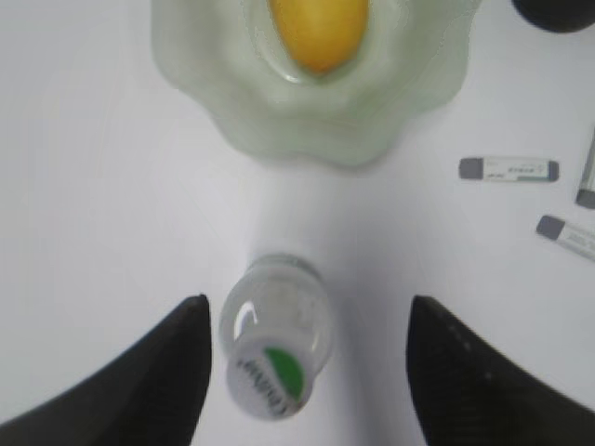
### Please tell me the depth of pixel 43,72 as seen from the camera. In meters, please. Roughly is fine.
0.34 meters

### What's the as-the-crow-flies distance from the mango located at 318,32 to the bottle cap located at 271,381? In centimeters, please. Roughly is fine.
21 centimeters

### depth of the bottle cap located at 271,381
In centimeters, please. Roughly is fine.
16 centimeters

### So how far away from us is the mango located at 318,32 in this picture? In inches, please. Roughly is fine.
11 inches

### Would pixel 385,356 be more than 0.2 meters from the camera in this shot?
Yep

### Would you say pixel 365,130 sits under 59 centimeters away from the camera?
Yep

